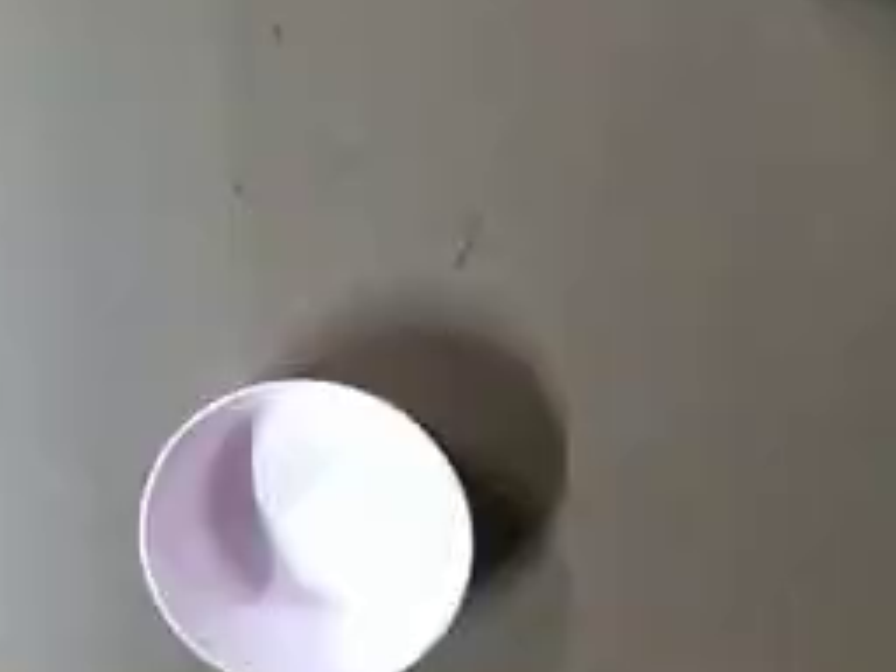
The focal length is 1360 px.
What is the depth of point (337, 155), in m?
0.481
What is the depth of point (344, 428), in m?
0.511
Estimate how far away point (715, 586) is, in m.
0.527
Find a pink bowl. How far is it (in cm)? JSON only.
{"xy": [309, 533], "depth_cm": 52.5}
